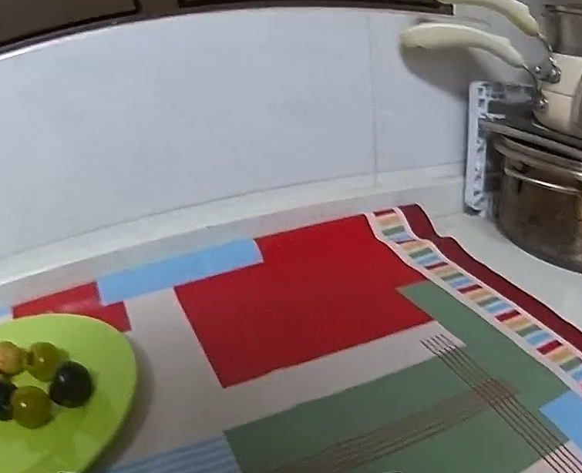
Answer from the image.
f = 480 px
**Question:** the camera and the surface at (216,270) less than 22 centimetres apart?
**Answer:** No

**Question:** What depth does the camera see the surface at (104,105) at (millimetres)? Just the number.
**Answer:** 388

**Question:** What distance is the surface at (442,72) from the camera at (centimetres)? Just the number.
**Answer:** 52.0

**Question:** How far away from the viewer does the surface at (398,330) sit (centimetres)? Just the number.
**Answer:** 35.0

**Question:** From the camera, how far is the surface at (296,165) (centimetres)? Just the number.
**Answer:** 48.6

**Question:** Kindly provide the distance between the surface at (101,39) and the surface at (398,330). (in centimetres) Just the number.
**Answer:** 34.3

